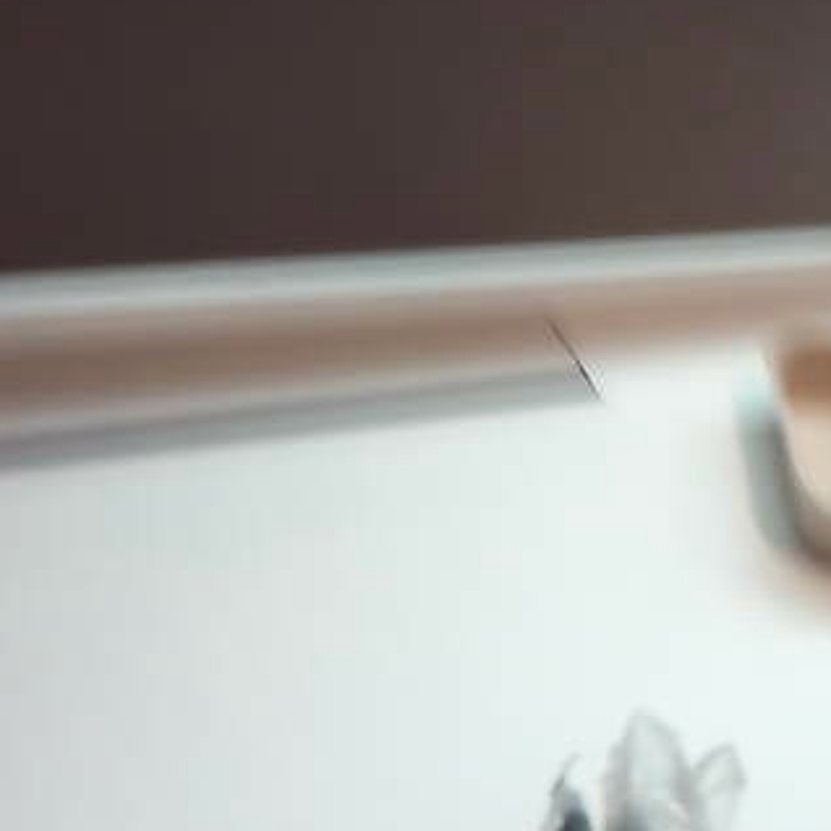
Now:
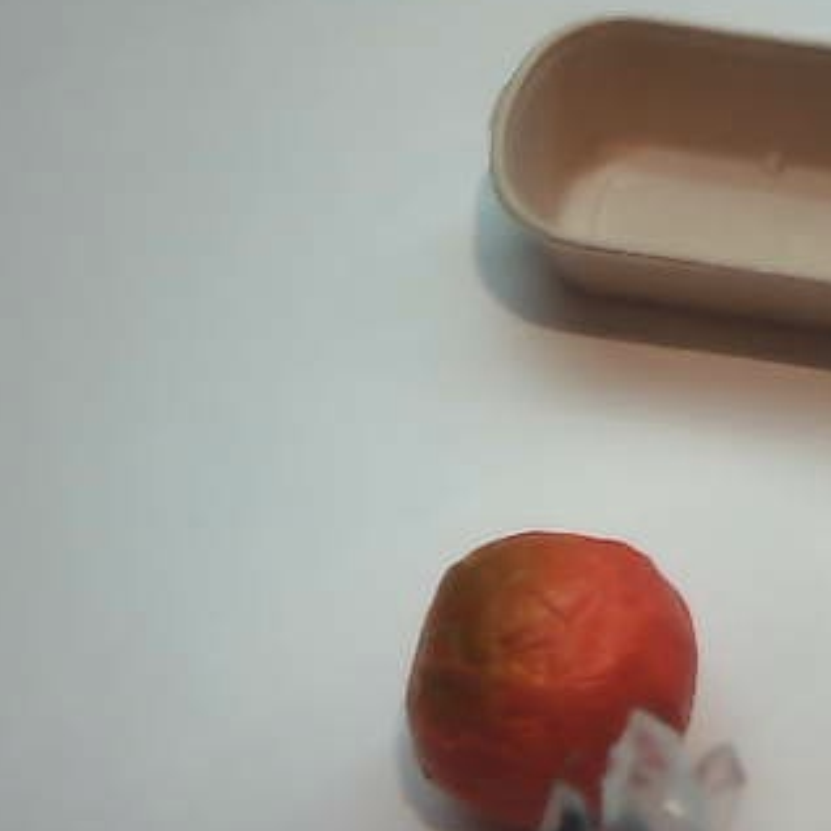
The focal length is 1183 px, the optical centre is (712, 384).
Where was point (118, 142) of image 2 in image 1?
[226, 626]
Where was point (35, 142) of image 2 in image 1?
[155, 615]
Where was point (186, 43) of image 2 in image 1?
[296, 546]
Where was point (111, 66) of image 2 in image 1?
[230, 557]
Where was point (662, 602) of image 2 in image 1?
out of view
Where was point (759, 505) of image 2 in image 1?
out of view
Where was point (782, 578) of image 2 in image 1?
out of view
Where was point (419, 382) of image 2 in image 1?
out of view
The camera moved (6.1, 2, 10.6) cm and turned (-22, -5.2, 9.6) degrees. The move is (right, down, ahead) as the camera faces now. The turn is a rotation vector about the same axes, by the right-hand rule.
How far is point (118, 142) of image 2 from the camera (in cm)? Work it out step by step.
Same point in image 1: (226, 626)
Lens distortion: small
Corrected for the turn = (226, 626) rotated by (22, 5.2, -9.6) degrees = (361, 233)
Shift in x = 361 − 118 = 243 px
Pixels from centre = 361 − 712 = -351 px
Depth = (focal length × move right − pixels from centre × move ahead) / shift = (1183 × 6.1 − (-351) × 10.6) / 243 = (7216.3 − (-3720.6)) / 243 = 10936.9 / 243 = 45.0 cm
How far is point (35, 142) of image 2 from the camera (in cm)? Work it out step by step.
Same point in image 1: (155, 615)
Lens distortion: small
Corrected for the turn = (155, 615) rotated by (22, 5.2, -9.6) degrees = (294, 234)
Shift in x = 294 − 35 = 259 px
Pixels from centre = 294 − 712 = -418 px
Depth = (focal length × move right − pixels from centre × move ahead) / shift = (1183 × 6.1 − (-418) × 10.6) / 259 = (7216.3 − (-4430.8)) / 259 = 11647.1 / 259 = 45.0 cm
